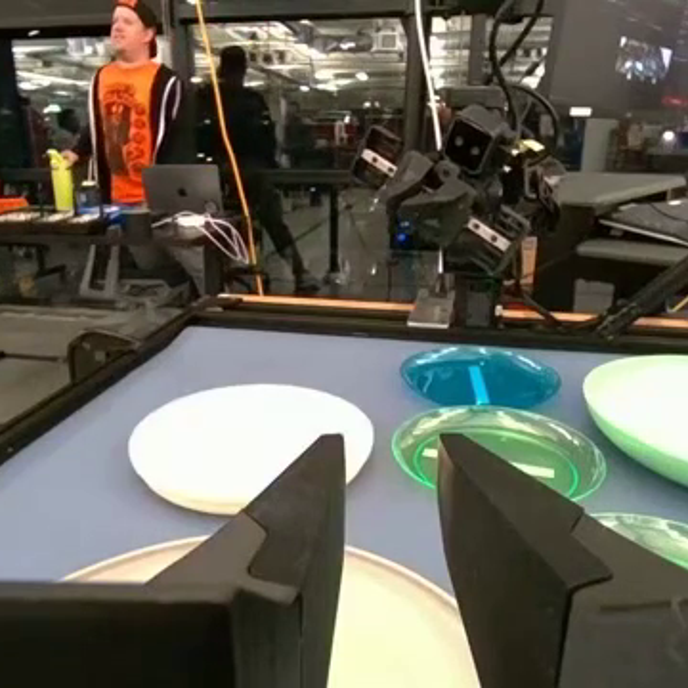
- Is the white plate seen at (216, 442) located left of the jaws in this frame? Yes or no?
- yes
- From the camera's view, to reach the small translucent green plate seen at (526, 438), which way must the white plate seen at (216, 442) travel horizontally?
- right
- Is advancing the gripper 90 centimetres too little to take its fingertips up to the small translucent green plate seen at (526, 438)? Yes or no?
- no
